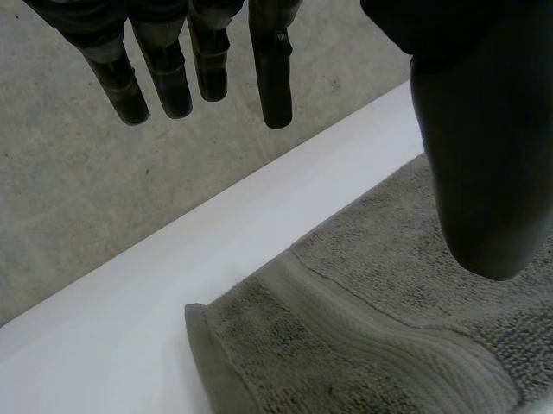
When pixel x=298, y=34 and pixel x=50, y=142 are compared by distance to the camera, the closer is pixel x=50, y=142.
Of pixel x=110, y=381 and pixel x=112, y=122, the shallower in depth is pixel x=110, y=381.
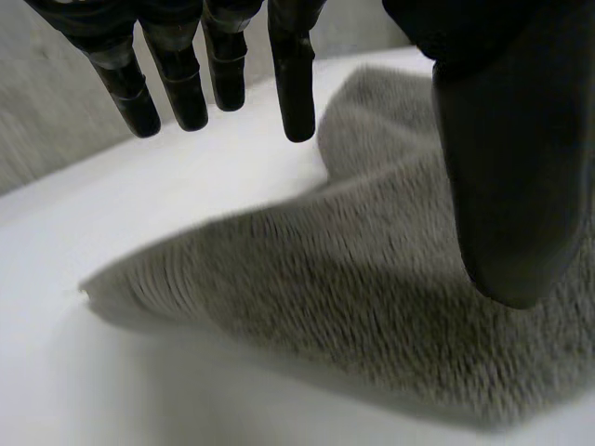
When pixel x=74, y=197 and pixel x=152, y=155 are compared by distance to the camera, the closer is pixel x=74, y=197.
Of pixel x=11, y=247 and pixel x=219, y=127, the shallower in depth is pixel x=11, y=247.
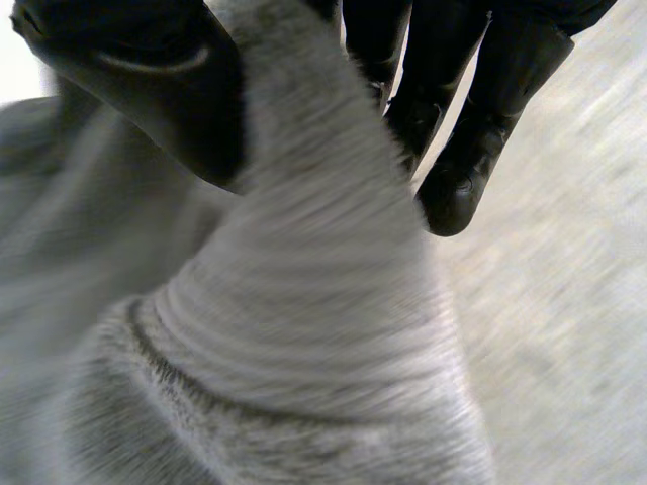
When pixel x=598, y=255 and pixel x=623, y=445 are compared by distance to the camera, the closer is pixel x=623, y=445.
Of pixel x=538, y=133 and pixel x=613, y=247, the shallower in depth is pixel x=613, y=247.
